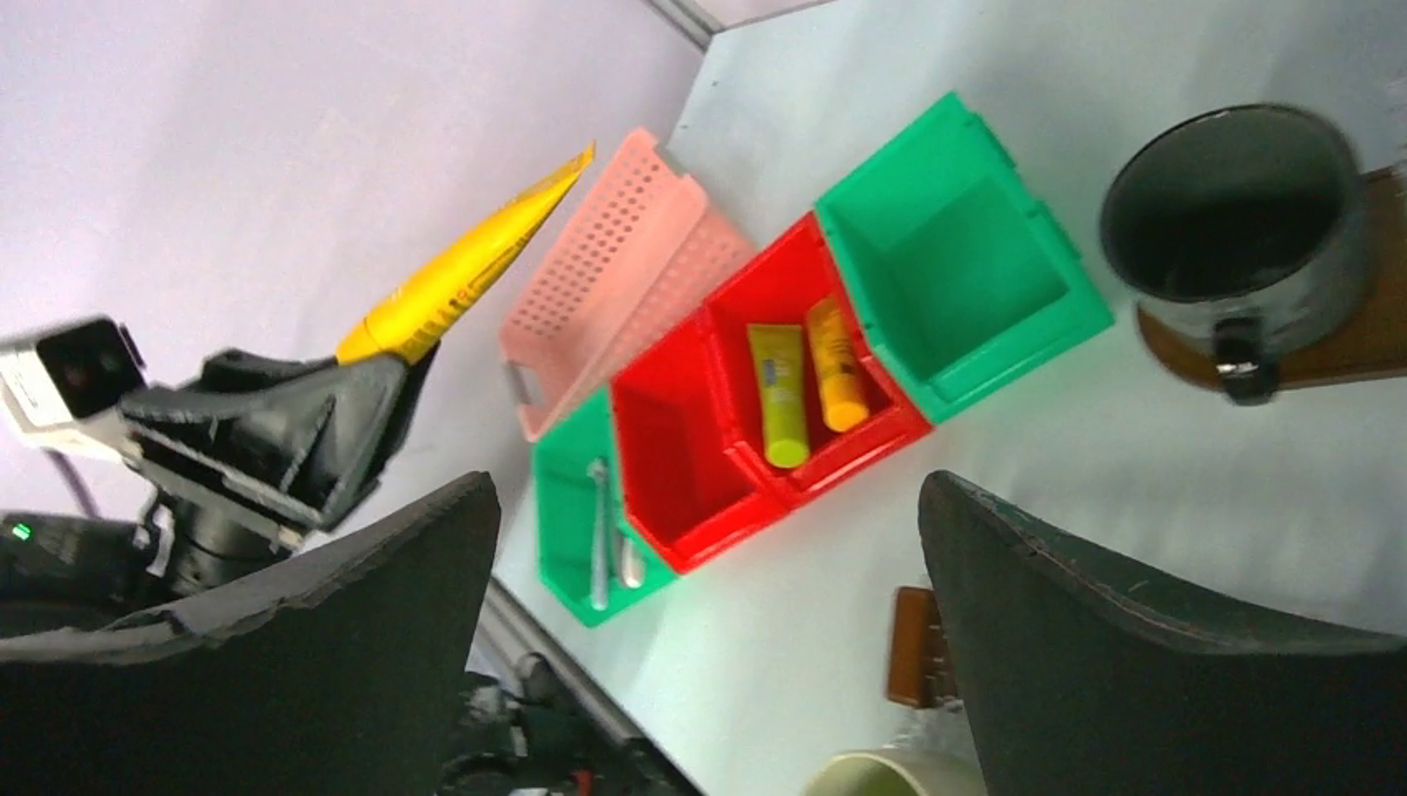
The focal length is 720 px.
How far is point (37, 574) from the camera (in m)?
0.318
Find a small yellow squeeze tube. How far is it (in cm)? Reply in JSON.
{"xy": [774, 339], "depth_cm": 57.3}
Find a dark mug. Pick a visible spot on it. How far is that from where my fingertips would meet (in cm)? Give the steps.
Where the fingertips would meet: at (706, 483), depth: about 14.9 cm
Dark mug: at (1233, 224), depth: about 35.0 cm
Forward = object depth - fingertip depth = 35.0 - 14.9 = 20.1 cm
Right of the fingertips: about 26.1 cm
Down from the fingertips: about -10.5 cm
Distance = sqrt(forward^2 + right^2 + down^2) = sqrt(20.1^2 + 26.1^2 + (-10.5)^2) = 34.6 cm
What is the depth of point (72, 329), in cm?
32.6
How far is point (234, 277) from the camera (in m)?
0.676
